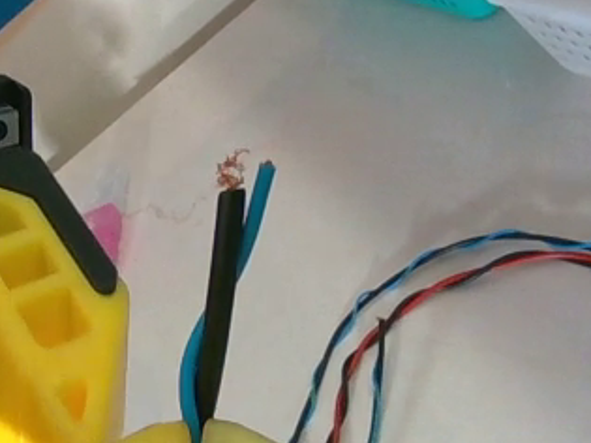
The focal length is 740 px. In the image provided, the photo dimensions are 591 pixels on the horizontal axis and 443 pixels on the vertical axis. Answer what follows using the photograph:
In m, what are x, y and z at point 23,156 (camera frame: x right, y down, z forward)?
(-0.054, -0.013, 0.141)

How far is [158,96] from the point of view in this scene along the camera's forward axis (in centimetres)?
70.6

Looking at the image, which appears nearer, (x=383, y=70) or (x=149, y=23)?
(x=383, y=70)

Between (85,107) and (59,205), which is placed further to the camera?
(85,107)

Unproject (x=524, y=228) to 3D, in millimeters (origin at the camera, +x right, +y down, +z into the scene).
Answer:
(120, 3, 415)

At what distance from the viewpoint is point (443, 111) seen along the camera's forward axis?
500mm

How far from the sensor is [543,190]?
0.423 m

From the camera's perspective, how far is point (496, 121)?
47.1 centimetres

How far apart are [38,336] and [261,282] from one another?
0.367 meters

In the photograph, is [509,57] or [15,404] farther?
[509,57]

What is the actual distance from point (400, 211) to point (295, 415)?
0.140 metres

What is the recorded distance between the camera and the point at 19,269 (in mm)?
125

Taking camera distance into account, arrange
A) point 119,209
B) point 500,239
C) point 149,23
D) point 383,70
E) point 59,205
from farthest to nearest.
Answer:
point 149,23
point 119,209
point 383,70
point 500,239
point 59,205

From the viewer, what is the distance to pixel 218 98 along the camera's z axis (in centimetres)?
64.9

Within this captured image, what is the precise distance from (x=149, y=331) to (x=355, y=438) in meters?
0.184

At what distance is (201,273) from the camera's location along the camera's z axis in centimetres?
51.9

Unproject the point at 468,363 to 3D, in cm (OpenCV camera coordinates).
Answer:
(8.4, 7.0, 38.2)

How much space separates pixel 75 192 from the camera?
67.7 centimetres

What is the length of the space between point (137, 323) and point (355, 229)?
6.68 inches

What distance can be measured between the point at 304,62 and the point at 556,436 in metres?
0.370

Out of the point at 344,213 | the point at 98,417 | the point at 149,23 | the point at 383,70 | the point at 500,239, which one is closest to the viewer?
the point at 98,417

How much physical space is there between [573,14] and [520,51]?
0.525 feet

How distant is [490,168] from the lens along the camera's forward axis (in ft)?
1.483
